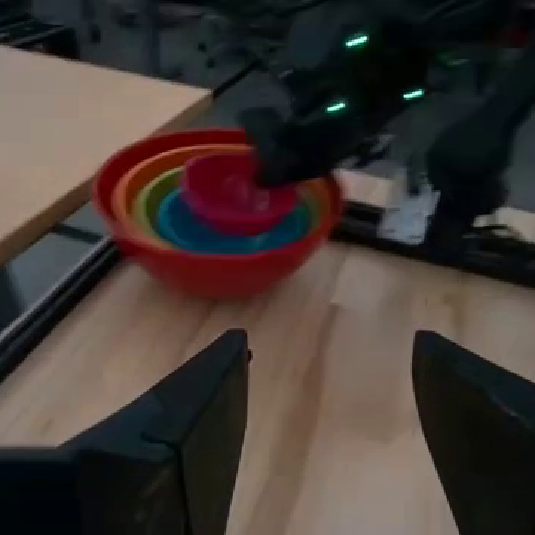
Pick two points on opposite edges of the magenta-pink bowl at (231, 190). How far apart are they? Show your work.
Real size: about 11.1 cm
Edge pixels: (194, 159), (277, 224)
Size in pixels = sqrt((277 - 194)^2 + (224 - 159)^2) = 105 px
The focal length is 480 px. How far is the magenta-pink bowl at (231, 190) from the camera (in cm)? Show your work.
Depth = focal length * real size / size in pixels = 480 * 11.1 / 105 = 50.7 cm
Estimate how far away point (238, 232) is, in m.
0.482
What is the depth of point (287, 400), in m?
0.435
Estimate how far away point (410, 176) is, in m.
0.712
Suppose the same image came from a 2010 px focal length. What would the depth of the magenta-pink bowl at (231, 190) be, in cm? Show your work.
Depth = focal length * real size / size in pixels = 2010 * 11.1 / 105 = 212.5 cm
